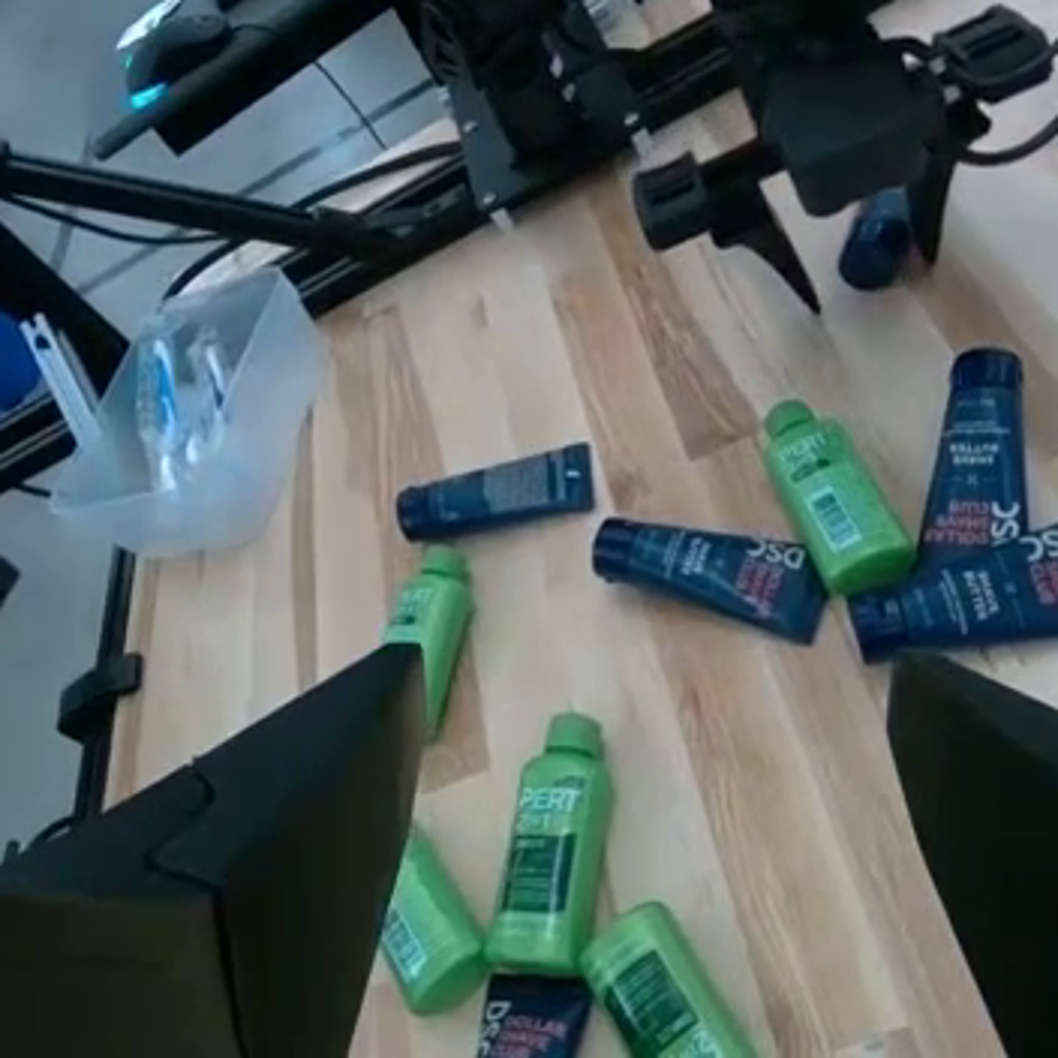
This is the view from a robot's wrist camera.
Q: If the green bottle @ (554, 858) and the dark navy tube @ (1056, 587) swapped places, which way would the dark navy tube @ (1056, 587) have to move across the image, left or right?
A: left
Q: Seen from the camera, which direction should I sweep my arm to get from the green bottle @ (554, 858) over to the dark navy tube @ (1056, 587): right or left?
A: right
